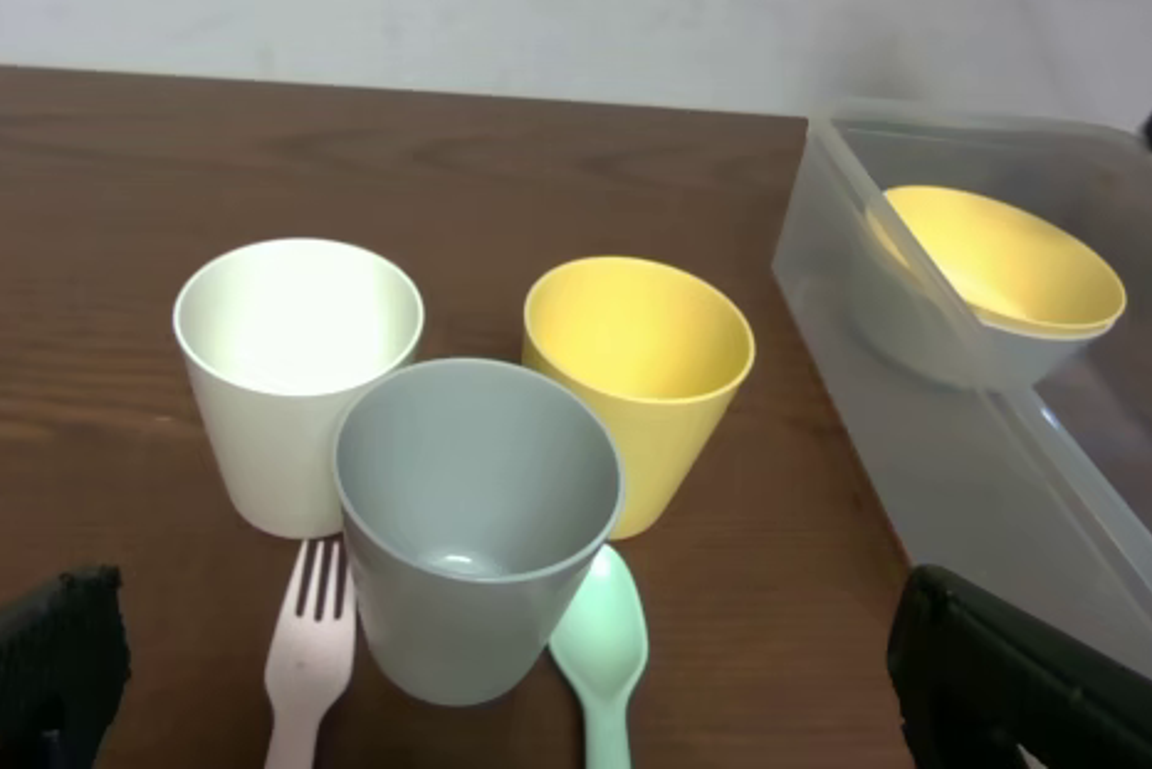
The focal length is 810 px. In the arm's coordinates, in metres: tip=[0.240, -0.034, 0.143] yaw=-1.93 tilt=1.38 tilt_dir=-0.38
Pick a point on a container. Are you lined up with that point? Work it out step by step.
Container: at (1081, 485)
Where the gripper would land if lowered vertically: below the image
Gap right in the image ≈ 0.166 m
Gap up in the image ≈ 0.091 m
Image right, in the arm's axes = (cos(yaw), sin(yaw)) = (cos(-1.93), sin(-1.93)) = (-0.352, -0.936)
Image up, in the arm's axes = (-sin(yaw), cos(yaw)) = (0.936, -0.352)
Move = gap right × image right + gap up × image up = 0.166 × (-0.352, -0.936) + 0.091 × (0.936, -0.352) = (0.027, -0.187) m
Target = tip + move = (0.240, -0.034) + (0.027, -0.187) = (0.267, -0.221) m
Length of the move = √(0.027² + (-0.187)²) = 0.189 m
Lined up (within 0.02 m)? 0.189 ≥ 0.02, so no
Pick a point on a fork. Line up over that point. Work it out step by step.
Fork: at (312, 636)
Where the gripper would land if lowered vertically: below the image
Gap right in the image ≈ -0.040 m
Gap up in the image ≈ 0.086 m
Image right, in the arm's axes = (cos(yaw), sin(yaw)) = (cos(-1.93), sin(-1.93)) = (-0.352, -0.936)
Image up, in the arm's axes = (-sin(yaw), cos(yaw)) = (0.936, -0.352)
Move = gap right × image right + gap up × image up = -0.040 × (-0.352, -0.936) + 0.086 × (0.936, -0.352) = (0.095, 0.007) m
Target = tip + move = (0.240, -0.034) + (0.095, 0.007) = (0.335, -0.027) m
Length of the move = √(0.095² + 0.007²) = 0.095 m
Already lined up (within 0.02 m)? 0.095 ≥ 0.02, so no
